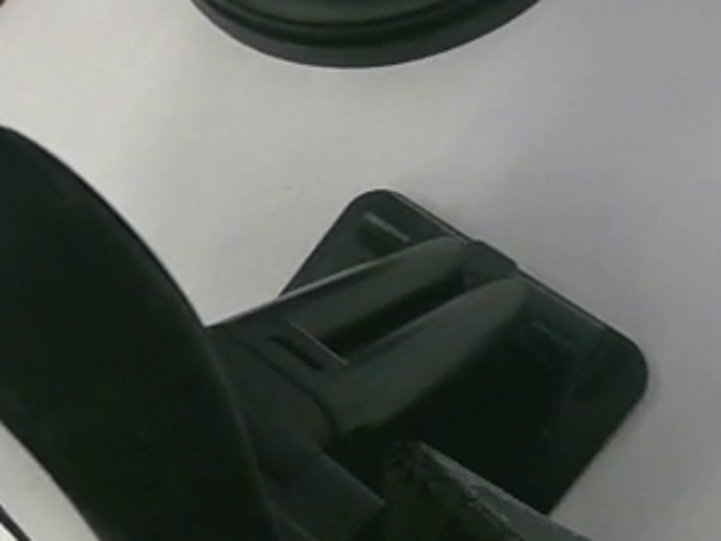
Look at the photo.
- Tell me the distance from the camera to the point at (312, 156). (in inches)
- ~9.5 inches
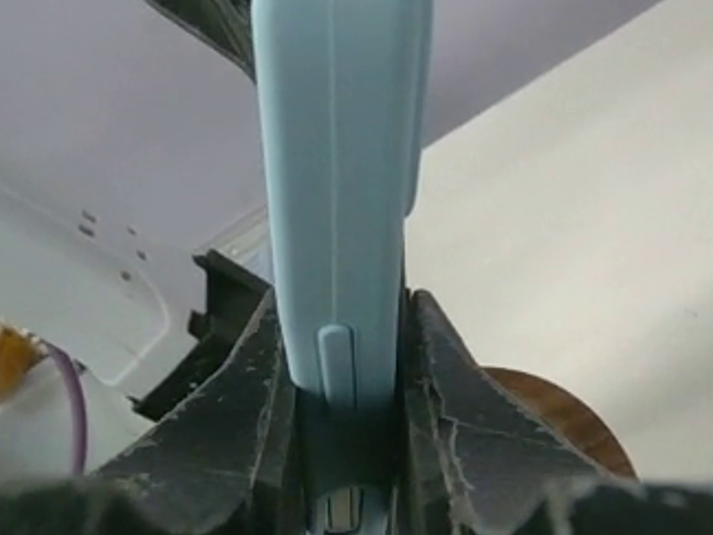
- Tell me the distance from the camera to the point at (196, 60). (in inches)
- ~28.3 inches
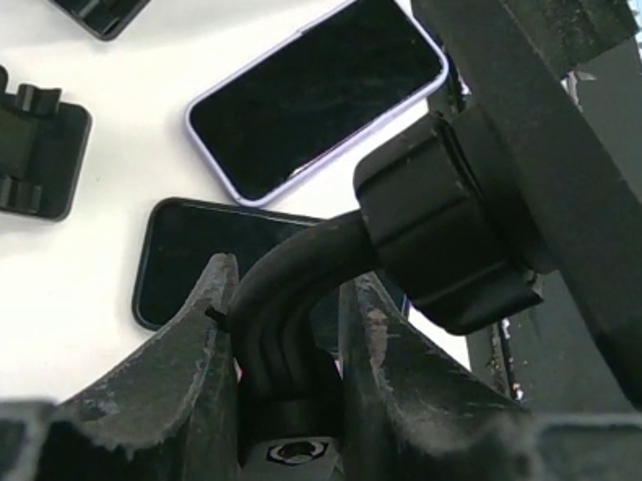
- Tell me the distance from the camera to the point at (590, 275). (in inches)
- ~2.6 inches
